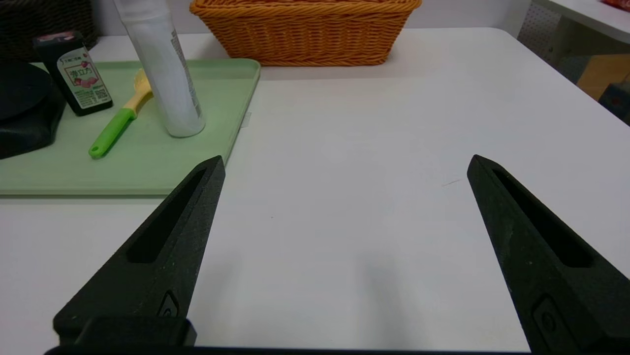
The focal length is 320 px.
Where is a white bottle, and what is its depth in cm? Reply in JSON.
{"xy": [184, 121], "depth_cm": 31.5}
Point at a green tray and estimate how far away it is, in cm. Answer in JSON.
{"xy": [149, 160], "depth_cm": 30.1}
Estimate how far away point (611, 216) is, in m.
0.236
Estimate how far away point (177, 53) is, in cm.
28.0
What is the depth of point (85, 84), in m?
0.350
